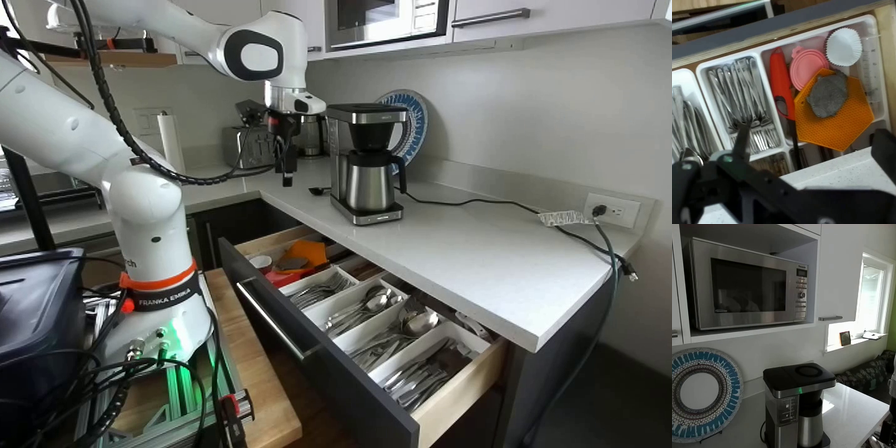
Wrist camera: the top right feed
> Estimate the paper cup at [844, 47]'s real width, not how big it looks in the image. In inches, please. No need to be exact. Spell it out.
three inches
